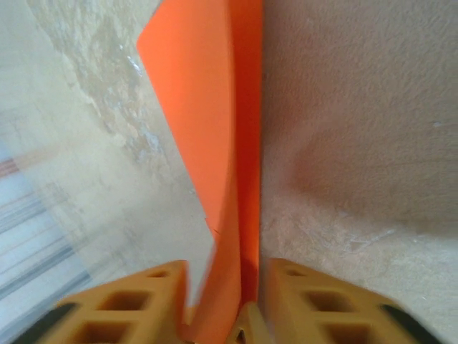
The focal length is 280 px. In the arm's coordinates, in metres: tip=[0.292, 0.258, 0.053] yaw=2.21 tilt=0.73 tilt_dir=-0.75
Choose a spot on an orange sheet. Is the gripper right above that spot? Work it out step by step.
Orange sheet: pixel (199, 46)
Where the gripper would land: (292, 211)
Gap right in the image ≈ -0.045 m
Gap up in the image ≈ 0.060 m
Image right, in the arm's axes = (cos(yaw), sin(yaw)) = (cos(2.21), sin(2.21)) = (-0.597, 0.803)
Image up, in the arm's axes = (-sin(yaw), cos(yaw)) = (-0.803, -0.597)
Move = gap right × image right + gap up × image up = -0.045 × (-0.597, 0.803) + 0.060 × (-0.803, -0.597) = (-0.021, -0.072) m
Target = tip + move = (0.292, 0.258) + (-0.021, -0.072) = (0.271, 0.186) m
Length of the move = √((-0.021)² + (-0.072)²) = 0.075 m
Lined up (within 0.02 m)? 0.075 ≥ 0.02, so no
